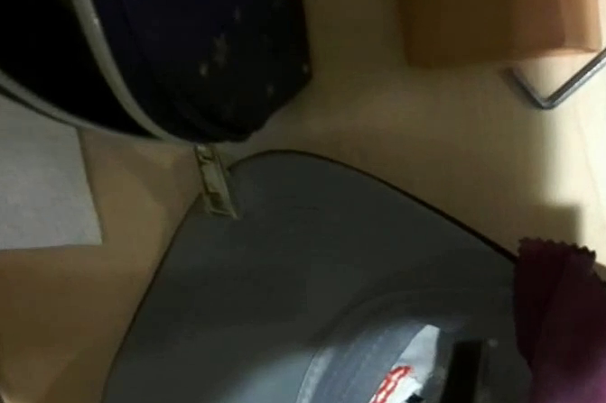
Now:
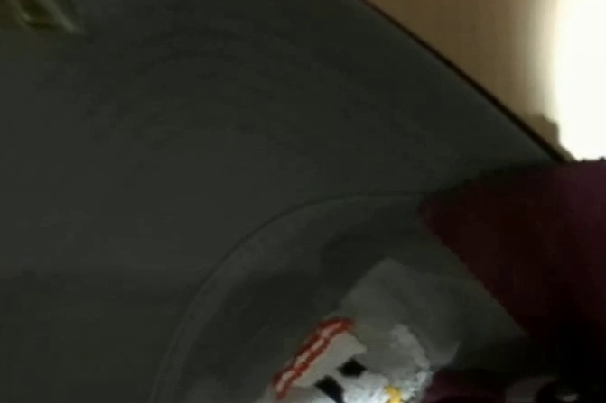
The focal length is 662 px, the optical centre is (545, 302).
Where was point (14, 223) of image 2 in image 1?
[205, 328]
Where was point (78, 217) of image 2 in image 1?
[240, 322]
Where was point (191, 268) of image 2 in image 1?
[308, 349]
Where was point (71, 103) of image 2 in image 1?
[236, 254]
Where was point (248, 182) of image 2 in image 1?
[341, 292]
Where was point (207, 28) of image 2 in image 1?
[312, 202]
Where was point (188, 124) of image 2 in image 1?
[303, 260]
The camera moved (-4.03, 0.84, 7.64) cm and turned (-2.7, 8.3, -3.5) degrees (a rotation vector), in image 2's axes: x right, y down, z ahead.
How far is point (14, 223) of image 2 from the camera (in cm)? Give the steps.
Match in image 1: (205, 328)
Lens distortion: small
With the camera's turn undone = (205, 328) rotated by (2.7, -8.3, 3.5) degrees = (73, 272)
Disparity in x = 73 - 14 = 59 px
Pixels from centre = 73 - 545 = -472 px
Depth = (focal length · move right - pixels from centre · move ahead) / disparity = (662 · (-4.03) - (-472) · 7.64) / 59 = (-2667.86 - (-3606.08)) / 59 = 938.22 / 59 = 15.9 cm
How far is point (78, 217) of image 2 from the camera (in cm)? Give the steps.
Match in image 1: (240, 322)
Lens distortion: small
With the camera's turn undone = (240, 322) rotated by (2.7, -8.3, 3.5) degrees = (115, 268)
Disparity in y = 268 - 217 = 51 px
Pixels from centre = 268 - 302 = -34 px
Depth = (focal length · move down - pixels from centre · move ahead) / disparity = (662 · 0.84 - (-34) · 7.64) / 51 = (556.08 - (-259.76)) / 51 = 815.84 / 51 = 16.0 cm
